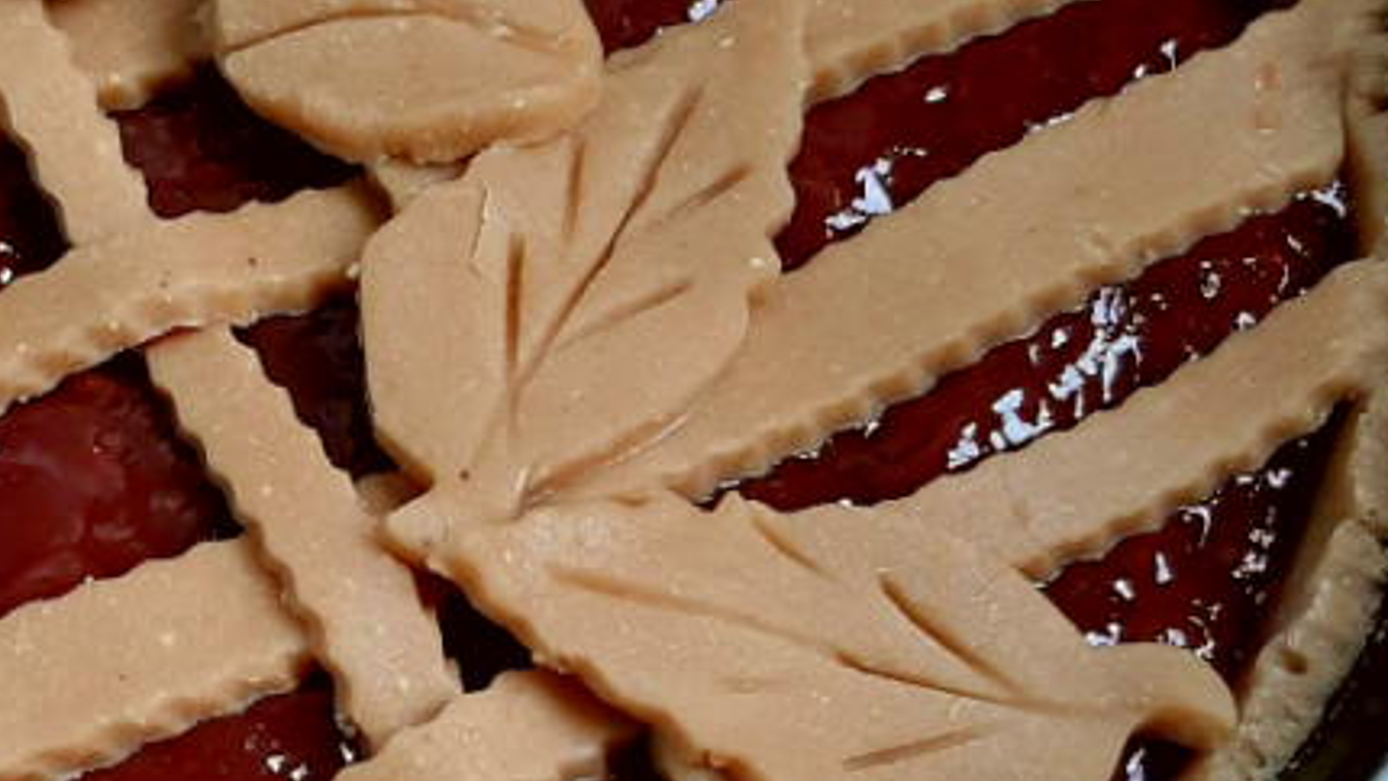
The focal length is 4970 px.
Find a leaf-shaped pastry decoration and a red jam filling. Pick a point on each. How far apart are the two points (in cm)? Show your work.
Leaf-shaped pastry decoration: pixel (844, 669), depth: about 53.7 cm
Red jam filling: pixel (163, 495), depth: about 56.0 cm
Offset across the image: about 7.6 cm
Depth offset = 56.0 - 53.7 = 2.3 cm
Distance = sqrt(offset across the image^2 + depth offset^2) = sqrt(7.6^2 + 2.3^2) = 7.9 cm
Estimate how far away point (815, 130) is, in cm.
58.0
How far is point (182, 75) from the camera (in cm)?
58.2
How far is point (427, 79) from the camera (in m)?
0.56
